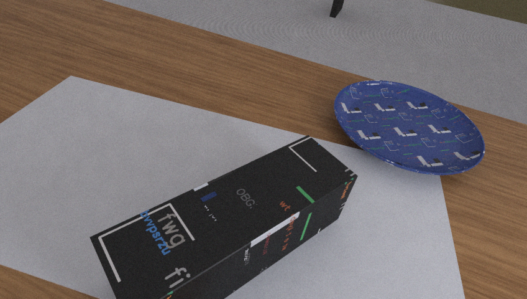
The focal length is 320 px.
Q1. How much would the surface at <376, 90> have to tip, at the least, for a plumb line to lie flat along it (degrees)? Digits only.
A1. 66

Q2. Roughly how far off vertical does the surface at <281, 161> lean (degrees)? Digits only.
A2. 90

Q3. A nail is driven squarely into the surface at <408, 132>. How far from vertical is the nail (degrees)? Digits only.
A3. 0

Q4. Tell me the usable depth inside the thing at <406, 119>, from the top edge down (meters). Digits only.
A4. 0.016

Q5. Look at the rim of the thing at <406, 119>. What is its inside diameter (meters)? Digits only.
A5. 0.221

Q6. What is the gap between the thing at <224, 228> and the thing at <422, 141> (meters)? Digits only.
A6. 0.101

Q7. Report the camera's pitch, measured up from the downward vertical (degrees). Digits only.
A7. 47

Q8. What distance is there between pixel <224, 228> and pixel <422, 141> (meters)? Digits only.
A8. 0.358

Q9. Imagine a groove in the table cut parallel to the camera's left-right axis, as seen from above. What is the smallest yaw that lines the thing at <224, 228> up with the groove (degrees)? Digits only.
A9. 38

